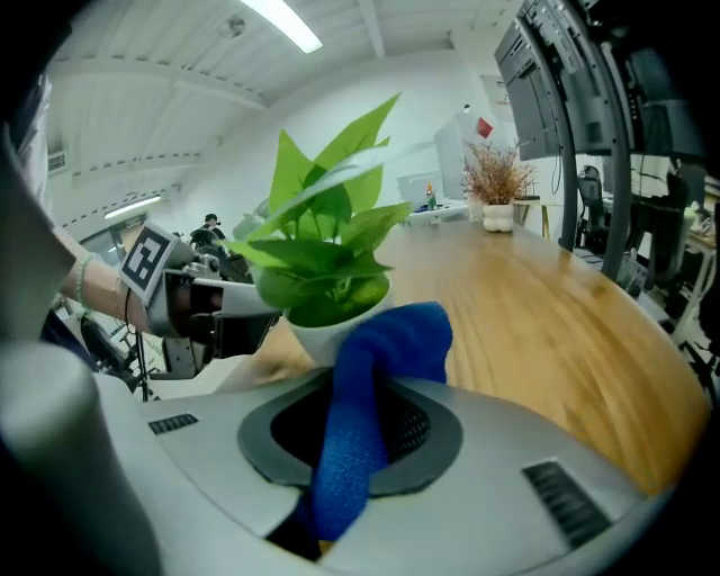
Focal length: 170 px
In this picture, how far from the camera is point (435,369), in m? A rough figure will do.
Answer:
0.11 meters
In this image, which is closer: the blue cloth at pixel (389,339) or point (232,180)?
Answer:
The blue cloth at pixel (389,339)
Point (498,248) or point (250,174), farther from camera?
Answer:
Point (250,174)
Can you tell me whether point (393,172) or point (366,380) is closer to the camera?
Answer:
Point (366,380)
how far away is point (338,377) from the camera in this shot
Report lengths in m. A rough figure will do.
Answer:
0.09 meters
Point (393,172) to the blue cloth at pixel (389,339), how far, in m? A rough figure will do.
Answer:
2.10 meters
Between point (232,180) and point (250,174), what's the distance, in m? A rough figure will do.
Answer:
0.41 meters
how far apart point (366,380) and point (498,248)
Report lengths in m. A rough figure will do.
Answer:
0.43 meters
